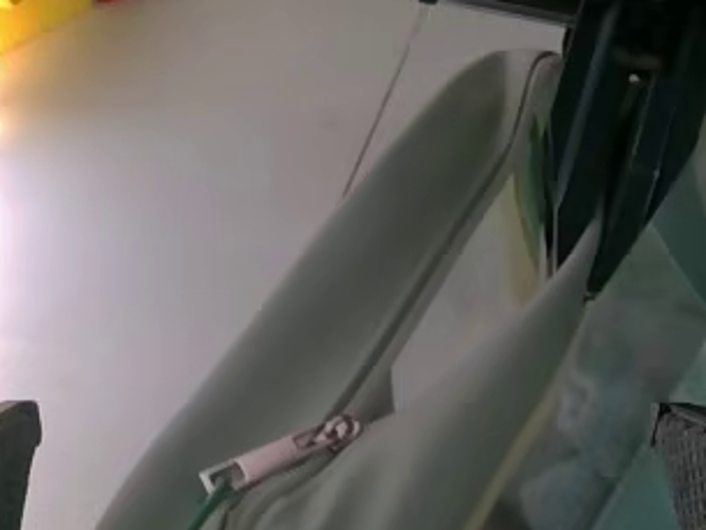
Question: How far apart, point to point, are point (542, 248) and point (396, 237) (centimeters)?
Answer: roughly 3.9 cm

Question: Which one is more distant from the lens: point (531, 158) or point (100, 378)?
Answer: point (100, 378)

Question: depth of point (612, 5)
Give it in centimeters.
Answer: roughly 23.1 cm

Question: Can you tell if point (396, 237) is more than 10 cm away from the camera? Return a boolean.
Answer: true

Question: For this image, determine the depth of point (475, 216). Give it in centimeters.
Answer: roughly 24.2 cm

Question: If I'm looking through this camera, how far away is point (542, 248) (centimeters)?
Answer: roughly 22.9 cm

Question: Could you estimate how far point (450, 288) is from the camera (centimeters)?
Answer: roughly 23.9 cm

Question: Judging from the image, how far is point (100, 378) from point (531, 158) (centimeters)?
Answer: roughly 29.6 cm

